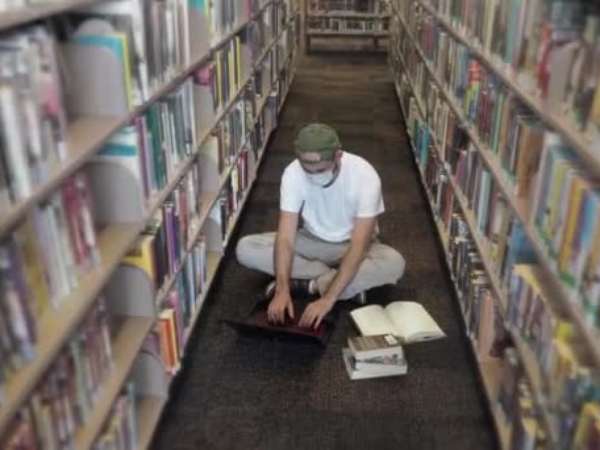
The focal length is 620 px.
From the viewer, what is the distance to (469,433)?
6.61 ft

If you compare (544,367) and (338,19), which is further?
(338,19)

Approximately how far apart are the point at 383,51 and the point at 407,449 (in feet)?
23.7

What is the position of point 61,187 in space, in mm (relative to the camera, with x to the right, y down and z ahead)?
(-519, -82, 1372)

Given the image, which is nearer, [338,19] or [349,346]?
[349,346]

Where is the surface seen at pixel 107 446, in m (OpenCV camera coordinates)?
(-0.48, 0.55, 1.56)

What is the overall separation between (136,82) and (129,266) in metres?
0.51

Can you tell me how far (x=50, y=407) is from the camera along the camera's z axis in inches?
51.9

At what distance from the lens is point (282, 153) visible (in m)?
4.66

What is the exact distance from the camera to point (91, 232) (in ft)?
4.92

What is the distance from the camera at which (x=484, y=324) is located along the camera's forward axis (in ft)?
6.92

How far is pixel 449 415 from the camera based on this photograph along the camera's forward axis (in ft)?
6.87

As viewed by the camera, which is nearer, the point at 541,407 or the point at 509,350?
the point at 541,407

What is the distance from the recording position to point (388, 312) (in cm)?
257

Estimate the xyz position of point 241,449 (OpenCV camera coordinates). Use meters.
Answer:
(-0.18, 0.70, 1.95)

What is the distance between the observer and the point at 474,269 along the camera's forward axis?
2.35m

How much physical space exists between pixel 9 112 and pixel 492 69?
64.0 inches

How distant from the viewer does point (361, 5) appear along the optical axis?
27.0 feet

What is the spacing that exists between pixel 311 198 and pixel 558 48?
1296 millimetres

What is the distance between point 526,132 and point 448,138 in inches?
50.6

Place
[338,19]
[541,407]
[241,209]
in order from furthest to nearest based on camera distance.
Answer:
[338,19]
[241,209]
[541,407]

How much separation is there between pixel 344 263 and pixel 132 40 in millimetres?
1191

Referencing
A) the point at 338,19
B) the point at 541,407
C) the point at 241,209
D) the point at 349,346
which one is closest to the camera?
the point at 541,407
